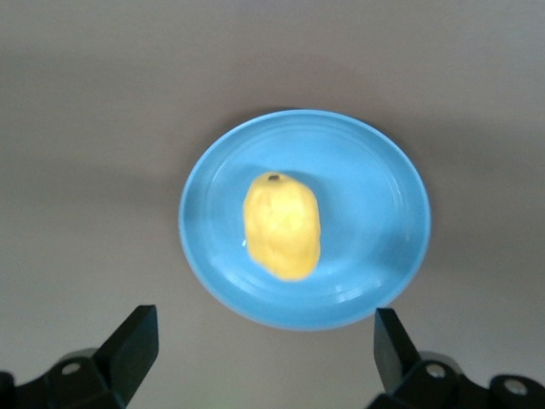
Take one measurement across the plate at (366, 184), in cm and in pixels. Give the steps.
True size: about 19.7 cm
Edge pixels: (179, 220), (429, 220)
Size in the image = 429 - 179 = 250 px
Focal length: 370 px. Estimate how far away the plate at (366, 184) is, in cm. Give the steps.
Distance = focal length * true size / size in the image = 370 * 19.7 / 250 = 29.2 cm
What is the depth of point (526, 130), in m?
0.278
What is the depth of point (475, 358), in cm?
36.9
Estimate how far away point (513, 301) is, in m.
0.340
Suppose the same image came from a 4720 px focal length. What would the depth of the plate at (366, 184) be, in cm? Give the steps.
Distance = focal length * true size / size in the image = 4720 * 19.7 / 250 = 371.9 cm
